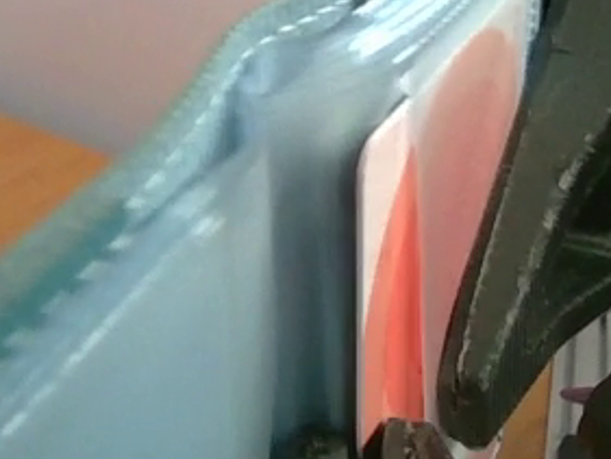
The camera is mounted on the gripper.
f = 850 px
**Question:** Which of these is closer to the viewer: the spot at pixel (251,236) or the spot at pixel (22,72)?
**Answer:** spot at pixel (251,236)

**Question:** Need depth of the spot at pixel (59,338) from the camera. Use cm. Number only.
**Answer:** 6

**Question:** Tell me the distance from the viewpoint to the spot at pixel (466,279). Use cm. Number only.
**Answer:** 11

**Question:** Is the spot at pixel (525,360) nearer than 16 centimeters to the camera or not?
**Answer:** yes

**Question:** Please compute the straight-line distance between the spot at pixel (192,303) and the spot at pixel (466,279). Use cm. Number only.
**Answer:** 5

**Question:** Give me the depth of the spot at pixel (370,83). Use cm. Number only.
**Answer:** 7

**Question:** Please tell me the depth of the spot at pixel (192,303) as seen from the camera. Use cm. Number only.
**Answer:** 7

